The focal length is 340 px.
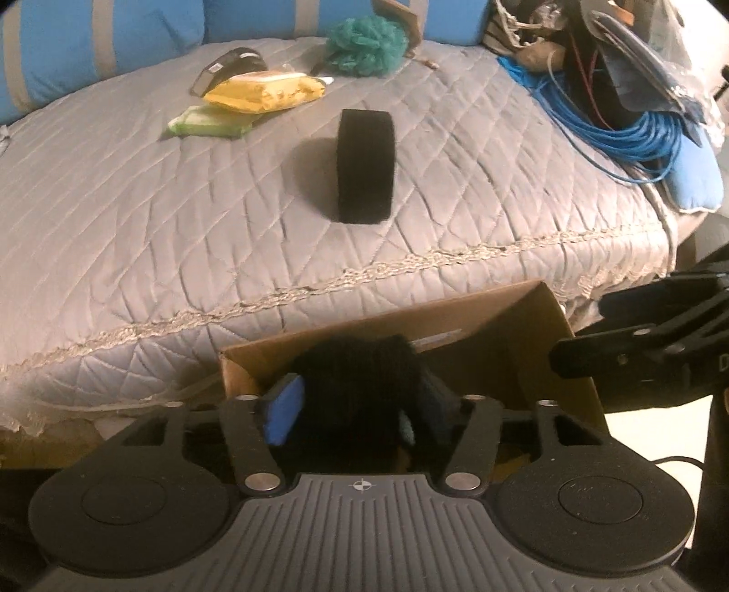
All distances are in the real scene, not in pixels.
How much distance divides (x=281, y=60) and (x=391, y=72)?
18.5 centimetres

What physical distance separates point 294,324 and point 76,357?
20.5cm

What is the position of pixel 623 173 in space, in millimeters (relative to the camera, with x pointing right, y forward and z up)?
(472, 441, 235)

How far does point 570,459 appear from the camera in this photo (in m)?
0.061

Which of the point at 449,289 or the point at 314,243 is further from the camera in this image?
the point at 449,289

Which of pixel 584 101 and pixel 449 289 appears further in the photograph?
pixel 584 101

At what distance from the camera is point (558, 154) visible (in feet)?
1.337

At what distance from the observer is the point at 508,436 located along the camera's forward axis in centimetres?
8.5

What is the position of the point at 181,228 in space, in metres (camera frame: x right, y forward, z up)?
(-0.159, 0.264, 0.066)

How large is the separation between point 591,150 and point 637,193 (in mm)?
115

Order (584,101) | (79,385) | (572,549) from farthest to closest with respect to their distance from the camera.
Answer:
(584,101)
(79,385)
(572,549)

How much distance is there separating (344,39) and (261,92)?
0.723 feet

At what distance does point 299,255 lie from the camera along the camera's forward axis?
0.895ft

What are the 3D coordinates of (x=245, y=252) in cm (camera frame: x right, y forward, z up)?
(-9.5, 26.5, 4.2)

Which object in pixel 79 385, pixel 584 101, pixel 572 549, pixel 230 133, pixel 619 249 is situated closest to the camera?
pixel 572 549

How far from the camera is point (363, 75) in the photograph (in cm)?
44.1

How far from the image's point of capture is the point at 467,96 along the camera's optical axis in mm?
437

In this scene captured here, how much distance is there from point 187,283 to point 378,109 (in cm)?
32.0

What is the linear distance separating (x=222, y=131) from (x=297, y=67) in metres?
0.226

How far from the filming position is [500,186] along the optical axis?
344mm

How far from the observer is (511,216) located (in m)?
0.334

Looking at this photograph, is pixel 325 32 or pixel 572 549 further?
pixel 325 32

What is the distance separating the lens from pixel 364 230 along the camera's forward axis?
29.2cm
